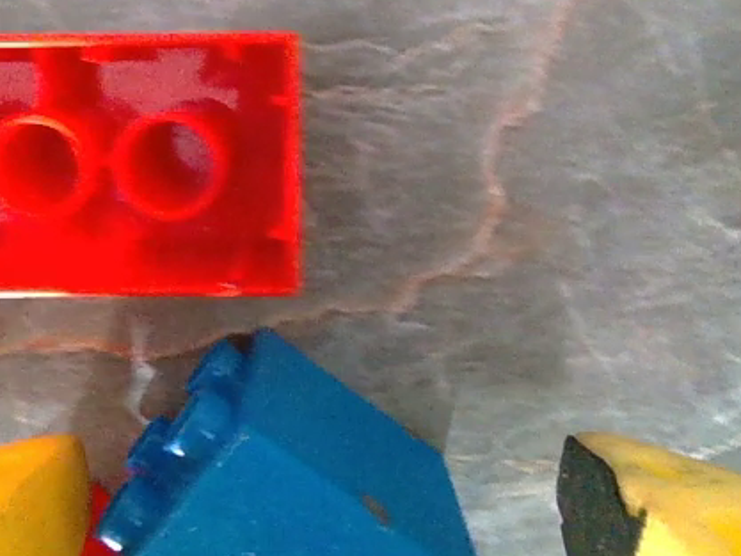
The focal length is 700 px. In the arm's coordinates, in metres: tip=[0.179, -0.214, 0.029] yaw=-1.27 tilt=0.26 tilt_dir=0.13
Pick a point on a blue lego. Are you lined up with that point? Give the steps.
Blue lego: at (279, 512)
Going straight down, the gripper lands at: (312, 471)
Offset right in the image: about -0.005 m
Offset up in the image: about 0.001 m
Image right, in the arm's axes = (cos(yaw), sin(yaw)) = (cos(-1.27), sin(-1.27)) = (0.296, -0.955)
Image up, in the arm's axes = (-sin(yaw), cos(yaw)) = (0.955, 0.296)
Move = offset right * image right + offset up * image up = -0.005 * (0.296, -0.955) + 0.001 * (0.955, 0.296) = (-0.001, 0.005) m
Target = tip + move = (0.179, -0.214) + (-0.001, 0.005) = (0.178, -0.209) m
Distance to move = sqrt((-0.001)^2 + 0.005^2) = 0.005 m
Lined up (within 0.02 m)? 0.005 < 0.02, so yes
